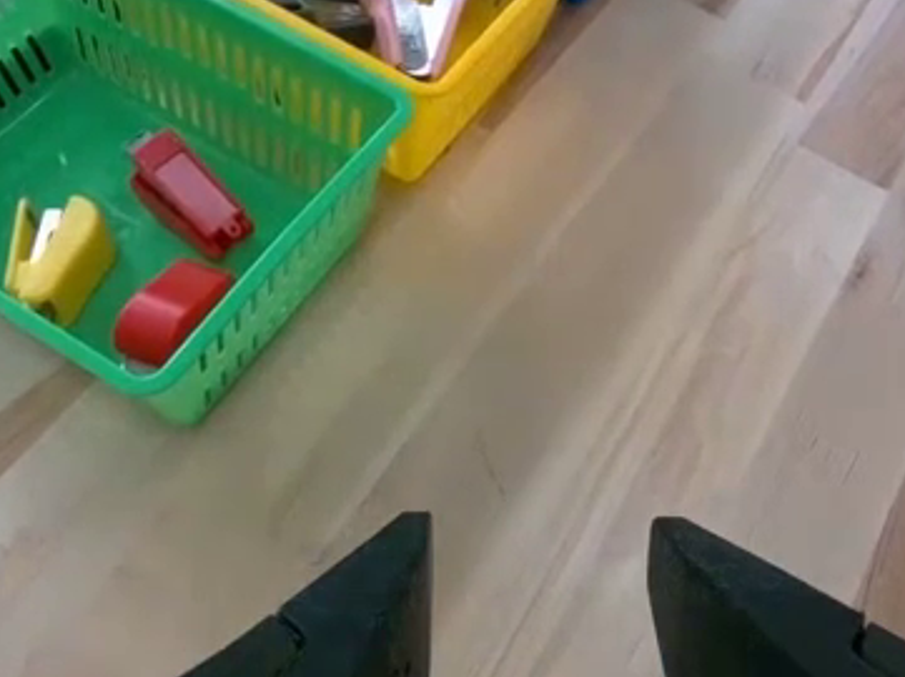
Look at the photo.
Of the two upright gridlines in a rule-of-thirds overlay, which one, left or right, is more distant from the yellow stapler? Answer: right
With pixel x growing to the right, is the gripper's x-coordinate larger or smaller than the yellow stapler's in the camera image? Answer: larger
